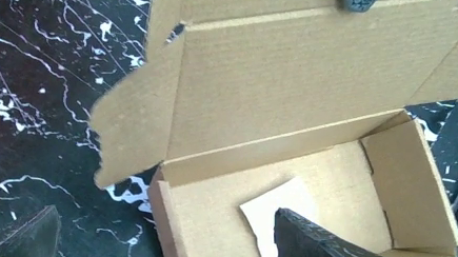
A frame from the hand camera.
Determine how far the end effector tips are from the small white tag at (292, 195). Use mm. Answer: 173
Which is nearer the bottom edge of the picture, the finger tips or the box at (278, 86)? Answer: the finger tips
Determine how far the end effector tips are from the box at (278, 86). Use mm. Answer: 99
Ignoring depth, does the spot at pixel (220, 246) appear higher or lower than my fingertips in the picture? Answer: lower
